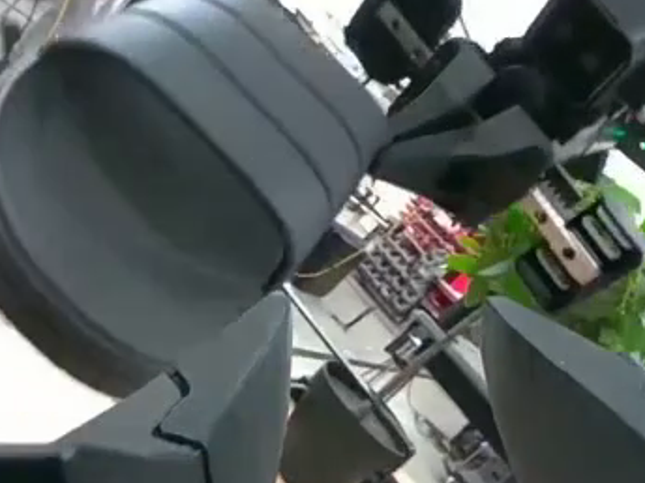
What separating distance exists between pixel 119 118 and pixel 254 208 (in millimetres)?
52

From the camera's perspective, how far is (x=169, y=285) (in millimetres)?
194

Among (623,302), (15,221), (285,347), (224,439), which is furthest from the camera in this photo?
(623,302)

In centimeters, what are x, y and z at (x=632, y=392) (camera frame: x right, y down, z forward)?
(3.6, 1.7, 6.9)

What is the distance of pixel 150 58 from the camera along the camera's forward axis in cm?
18.6

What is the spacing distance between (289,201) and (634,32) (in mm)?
158

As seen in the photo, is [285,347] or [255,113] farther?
[255,113]

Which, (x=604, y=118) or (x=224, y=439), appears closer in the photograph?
(x=224, y=439)

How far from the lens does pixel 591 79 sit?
10.03 inches

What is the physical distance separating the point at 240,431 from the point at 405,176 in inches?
7.29

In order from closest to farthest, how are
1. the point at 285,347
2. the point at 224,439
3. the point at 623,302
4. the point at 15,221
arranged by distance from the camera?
1. the point at 224,439
2. the point at 285,347
3. the point at 15,221
4. the point at 623,302

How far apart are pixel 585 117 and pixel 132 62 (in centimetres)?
19.4

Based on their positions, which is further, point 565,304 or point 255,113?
point 565,304

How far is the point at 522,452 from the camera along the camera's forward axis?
0.289 feet

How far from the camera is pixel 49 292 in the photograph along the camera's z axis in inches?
6.34

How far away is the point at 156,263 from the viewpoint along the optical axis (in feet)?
0.644

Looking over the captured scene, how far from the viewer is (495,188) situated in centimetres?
26.1

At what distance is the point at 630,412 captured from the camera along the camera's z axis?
65 mm

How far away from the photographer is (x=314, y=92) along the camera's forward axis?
0.217 meters

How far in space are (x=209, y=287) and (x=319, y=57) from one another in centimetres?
9.5

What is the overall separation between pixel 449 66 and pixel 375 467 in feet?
1.458

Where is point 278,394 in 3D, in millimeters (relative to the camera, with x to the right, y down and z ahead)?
(-6, 22, 88)

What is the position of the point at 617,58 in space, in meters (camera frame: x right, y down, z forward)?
(0.121, -0.075, 0.242)
